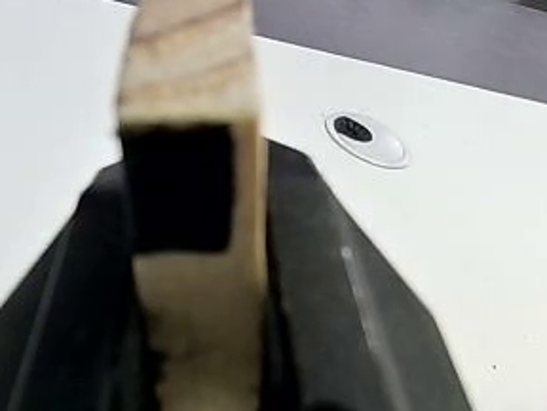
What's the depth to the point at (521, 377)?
That's 290 millimeters.

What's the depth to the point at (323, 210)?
That's 72 millimeters.

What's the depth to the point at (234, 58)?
That's 60 millimeters.

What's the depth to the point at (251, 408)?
That's 71 millimeters.

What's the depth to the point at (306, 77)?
That's 459 millimeters.

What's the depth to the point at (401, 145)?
That's 430 millimeters.

